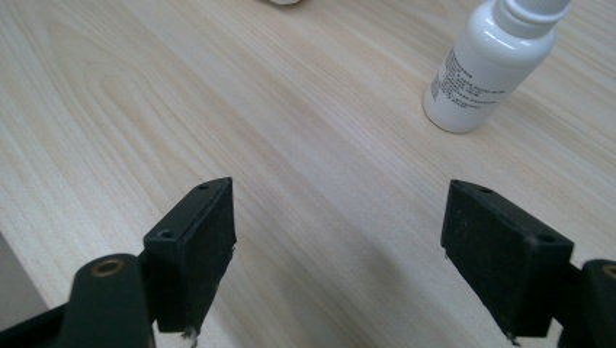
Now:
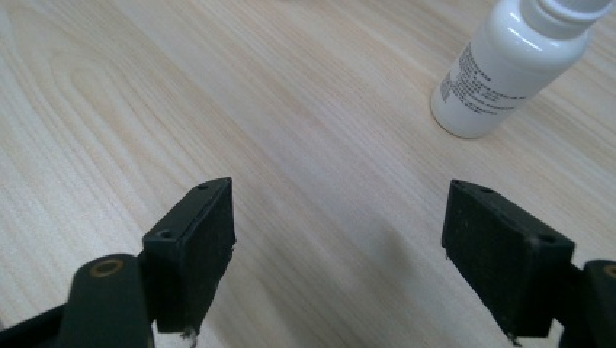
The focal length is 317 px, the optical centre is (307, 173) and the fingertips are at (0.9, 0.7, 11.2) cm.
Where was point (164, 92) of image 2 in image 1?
[183, 95]
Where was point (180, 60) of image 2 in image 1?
[197, 67]
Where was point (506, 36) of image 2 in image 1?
[483, 38]
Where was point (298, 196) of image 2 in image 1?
[303, 186]
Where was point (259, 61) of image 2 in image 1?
[267, 68]
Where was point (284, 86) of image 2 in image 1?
[290, 89]
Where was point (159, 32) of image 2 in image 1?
[178, 44]
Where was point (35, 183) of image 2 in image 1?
[70, 174]
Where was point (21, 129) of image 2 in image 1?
[57, 128]
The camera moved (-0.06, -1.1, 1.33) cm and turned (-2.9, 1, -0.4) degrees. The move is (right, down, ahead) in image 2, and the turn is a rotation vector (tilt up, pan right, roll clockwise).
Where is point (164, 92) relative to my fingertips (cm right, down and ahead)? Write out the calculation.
Same point in image 1: (183, 95)
Lens distortion: small
With the camera's turn undone = (183, 95) rotated by (2.9, -1, 0.4) degrees = (175, 76)
Shift in y = 76 - 92 = -16 px
Pixels from centre = 76 - 173 = -97 px
Depth = (focal length * move down - pixels from centre * move ahead) / shift = (317 * (-1.1) - (-97) * 1.33) / (-16) = (-348.7 - (-129.01)) / (-16) = -219.69 / (-16) = 13.7 cm
Right of the camera = (x - centre x) * depth / focal length = (164 - 307) * 13.7 / 317 = -6.2 cm
Down from the camera = (y - centre y) * depth / focal length = (92 - 173) * 13.7 / 317 = -3.5 cm
Offset = (right, down, depth) - fingertips = (-6.2, -3.5, 13.7) - (0.9, 0.7, 11.2) = (-7.1, -4.2, 2.5) cm
If I closed now, would that point be between the fingertips? no
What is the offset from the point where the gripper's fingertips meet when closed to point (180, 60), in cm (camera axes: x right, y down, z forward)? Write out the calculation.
Same point in image 1: (197, 67)
Lens distortion: small
With the camera's turn undone = (197, 67) rotated by (2.9, -1, 0.4) degrees = (189, 47)
Shift in y = 47 - 60 = -13 px
Pixels from centre = 47 - 173 = -126 px
Depth = (focal length * move down - pixels from centre * move ahead) / shift = (317 * (-1.1) - (-126) * 1.33) / (-13) = (-348.7 - (-167.58)) / (-13) = -181.12 / (-13) = 13.9 cm
Right of the camera = (x - centre x) * depth / focal length = (180 - 307) * 13.9 / 317 = -5.6 cm
Down from the camera = (y - centre y) * depth / focal length = (60 - 173) * 13.9 / 317 = -5.0 cm
Offset = (right, down, depth) - fingertips = (-5.6, -5.0, 13.9) - (0.9, 0.7, 11.2) = (-6.5, -5.7, 2.7) cm
If I closed now, would that point be between the fingertips? no
